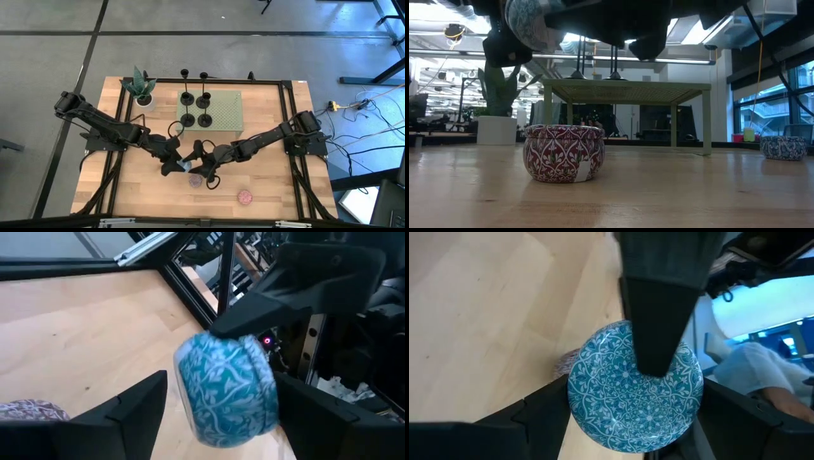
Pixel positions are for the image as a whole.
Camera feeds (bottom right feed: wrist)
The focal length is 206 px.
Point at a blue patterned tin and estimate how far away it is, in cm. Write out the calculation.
Pixel: (635, 394)
Edges: (594, 333), (674, 440)
Size in the image = √((674 - 594)² + (440 - 333)²) = 134 px
Real size ≈ 5.9 cm
Distance = focal length · real size / size in the image = 206 · 5.9 / 134 = 9.1 cm
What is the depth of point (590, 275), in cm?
34.6
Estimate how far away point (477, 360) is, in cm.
20.2
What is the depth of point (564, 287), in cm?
30.2
